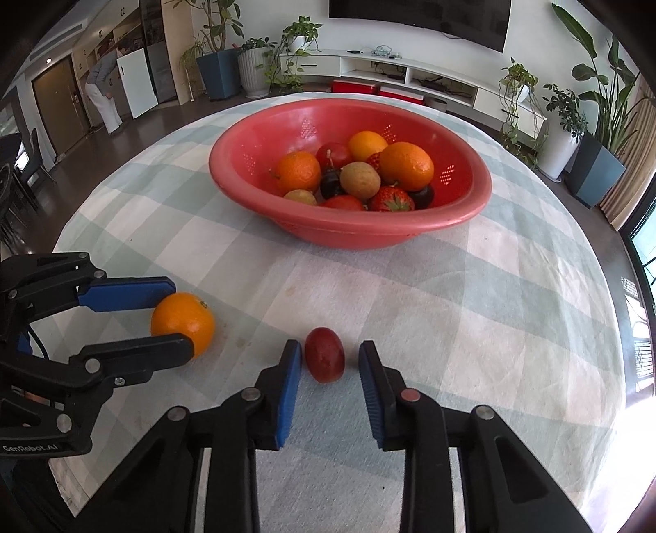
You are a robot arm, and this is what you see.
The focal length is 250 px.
Input: If this photo were rotated 180 degrees, would the orange near (180, 320) end up left of centre?
Output: No.
Input: After flipping this image so left swaps with right, is the orange near (180, 320) on the right or left?
Output: Right.
Input: To push the red bowl near (213, 168) out of the shot without it ever being centred, should the camera turn right or left?
Output: Right.
